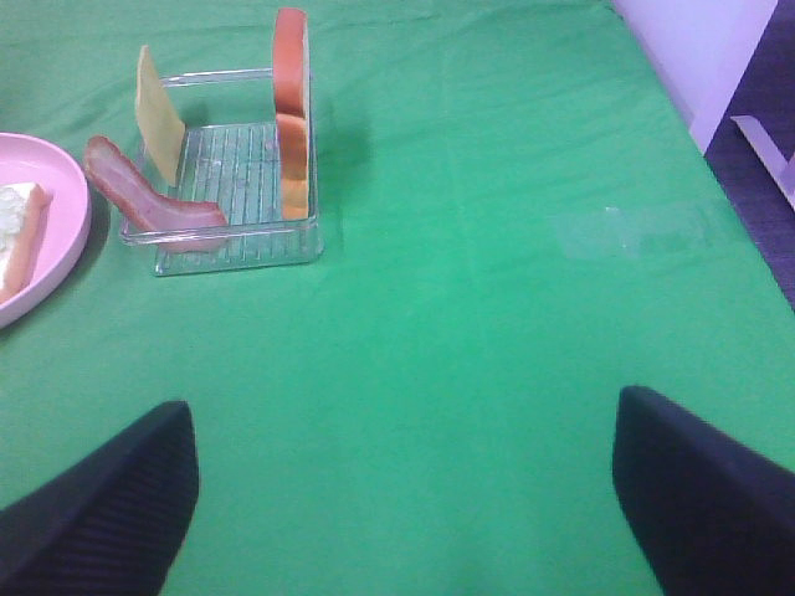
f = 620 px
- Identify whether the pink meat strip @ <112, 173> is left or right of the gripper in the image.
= left
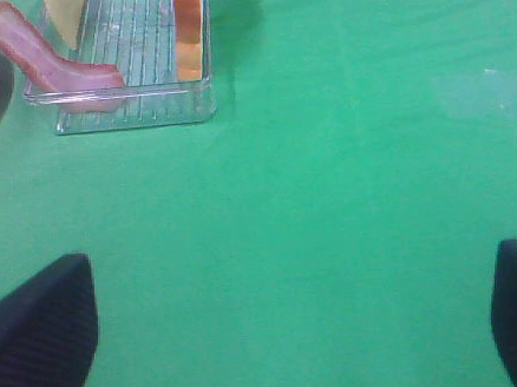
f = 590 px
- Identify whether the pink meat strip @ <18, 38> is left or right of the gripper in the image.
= left
